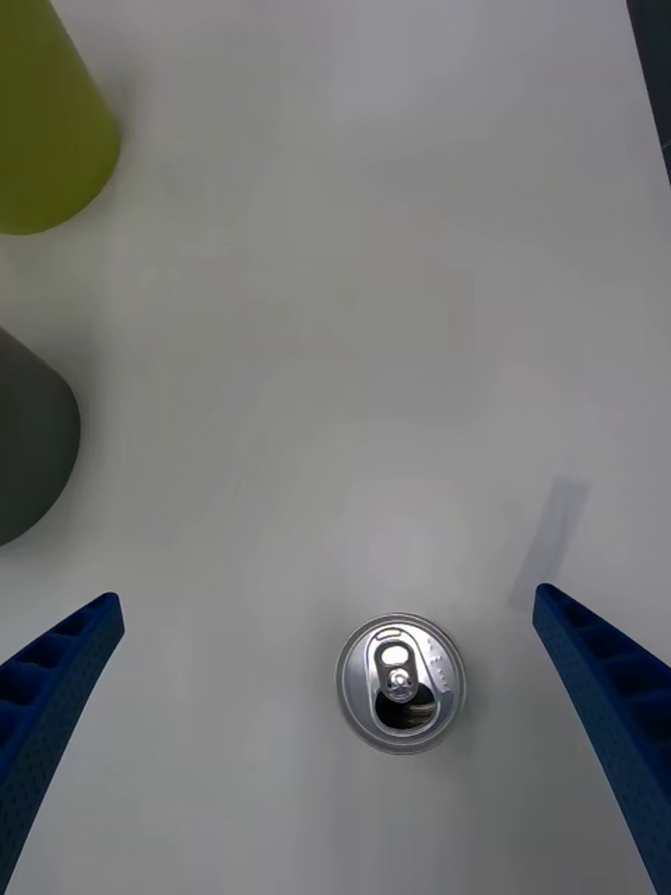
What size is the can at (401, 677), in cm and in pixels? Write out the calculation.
Actual size ≈ 5.2 cm
Edge pixels: (401, 613), (401, 753)
Size in pixels = 753 - 613 = 140 px
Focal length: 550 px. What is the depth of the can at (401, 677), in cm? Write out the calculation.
Depth = focal length · actual size / size in pixels = 550 · 5.2 / 140 = 20.4 cm
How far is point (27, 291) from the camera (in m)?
0.464
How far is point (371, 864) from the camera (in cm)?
29.3
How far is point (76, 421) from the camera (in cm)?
40.8
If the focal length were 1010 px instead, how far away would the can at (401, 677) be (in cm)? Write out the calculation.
Depth = focal length · actual size / size in pixels = 1010 · 5.2 / 140 = 37.5 cm
